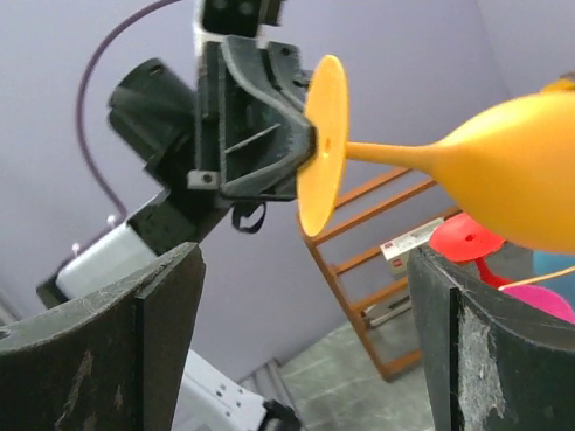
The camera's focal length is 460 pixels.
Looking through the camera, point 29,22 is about 70 centimetres away.
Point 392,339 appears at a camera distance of 83 centimetres.
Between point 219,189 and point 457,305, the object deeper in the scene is point 219,189.
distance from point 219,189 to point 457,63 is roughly 79 centimetres
